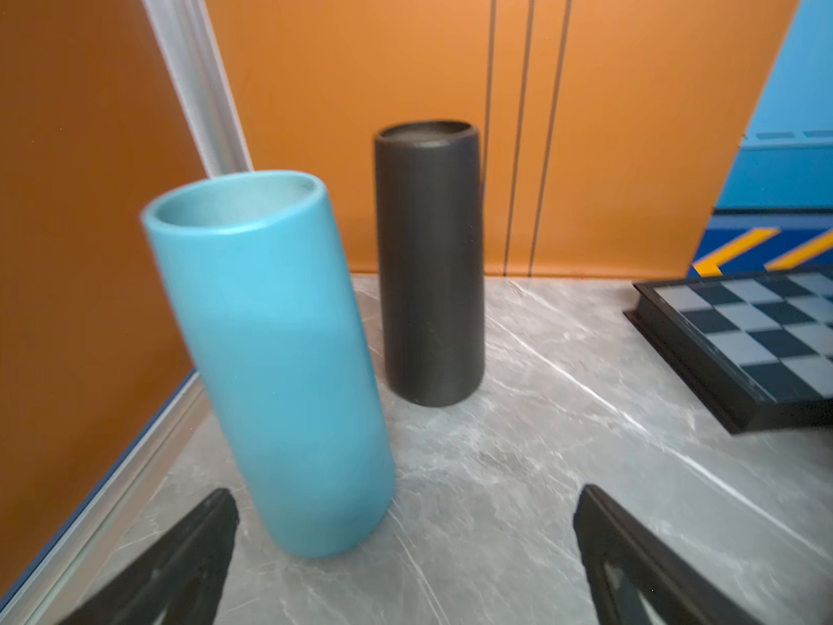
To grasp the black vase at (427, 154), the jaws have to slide right.
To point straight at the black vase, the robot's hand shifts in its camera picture up.
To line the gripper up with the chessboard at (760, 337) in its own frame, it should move 12.2 in right and 2.9 in down.
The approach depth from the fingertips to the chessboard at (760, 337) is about 7.9 in.
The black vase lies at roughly 8.2 in from the camera.
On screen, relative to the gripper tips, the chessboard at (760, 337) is higher.
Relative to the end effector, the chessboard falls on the right.
